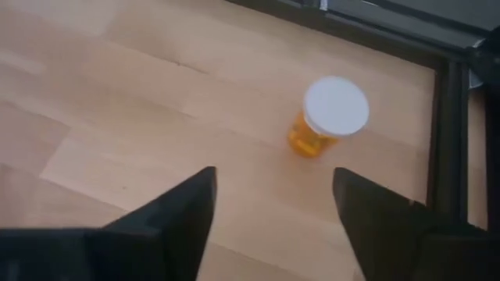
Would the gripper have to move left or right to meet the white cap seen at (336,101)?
Right

